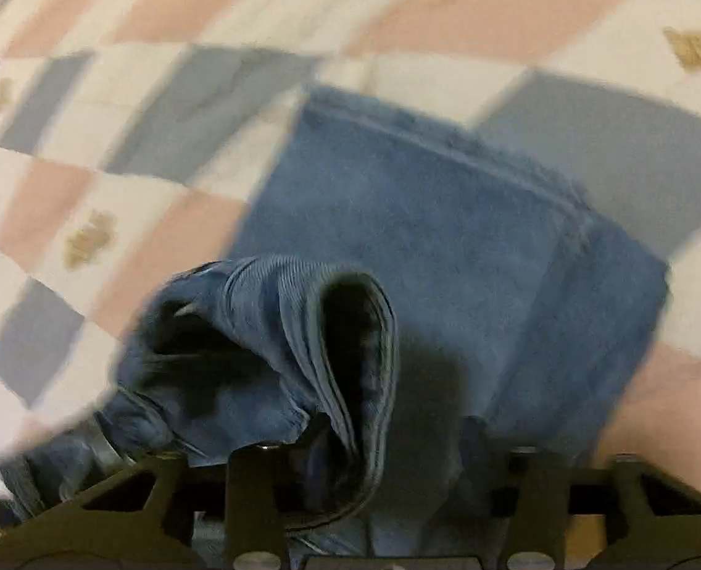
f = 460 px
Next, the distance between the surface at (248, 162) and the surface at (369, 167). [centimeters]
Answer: About 8.9 centimeters apart.
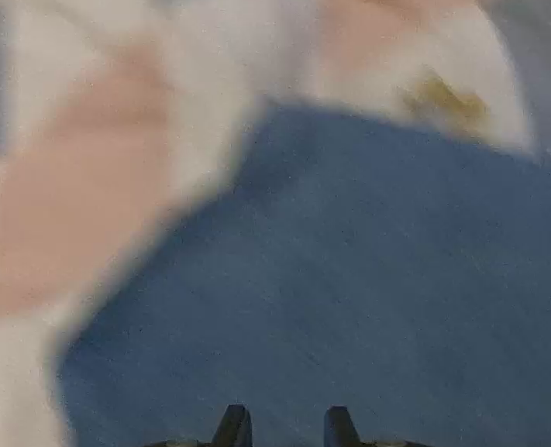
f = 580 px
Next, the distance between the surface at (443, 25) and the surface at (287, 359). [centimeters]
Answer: About 24.6 centimeters apart.
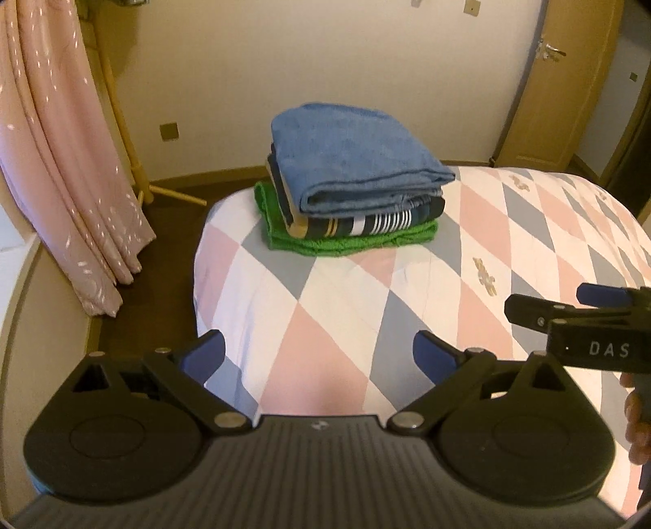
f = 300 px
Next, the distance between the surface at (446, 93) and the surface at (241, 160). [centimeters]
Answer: About 109.9 centimeters apart.
